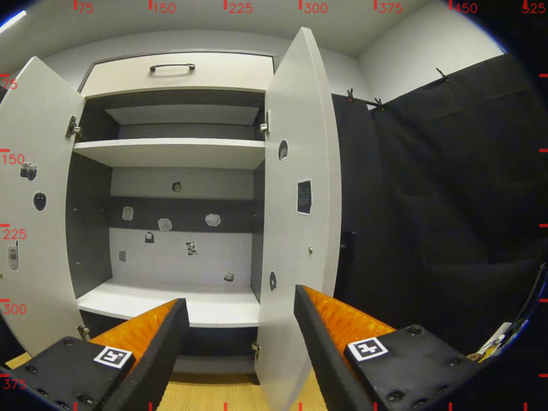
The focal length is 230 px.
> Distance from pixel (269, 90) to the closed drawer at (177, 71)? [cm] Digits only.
23.7
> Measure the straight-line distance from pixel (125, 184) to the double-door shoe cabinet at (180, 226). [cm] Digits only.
26.6
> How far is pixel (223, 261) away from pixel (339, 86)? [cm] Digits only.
167.9
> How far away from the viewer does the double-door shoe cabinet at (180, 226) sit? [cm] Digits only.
68.9
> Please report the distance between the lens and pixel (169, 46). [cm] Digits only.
111.2
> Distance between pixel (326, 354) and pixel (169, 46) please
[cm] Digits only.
195.4
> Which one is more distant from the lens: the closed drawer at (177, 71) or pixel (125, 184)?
pixel (125, 184)
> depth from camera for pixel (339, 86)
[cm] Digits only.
148.6
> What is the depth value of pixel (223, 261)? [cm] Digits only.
72.5
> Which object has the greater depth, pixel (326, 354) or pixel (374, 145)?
pixel (374, 145)
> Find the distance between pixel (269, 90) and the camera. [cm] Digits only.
42.8
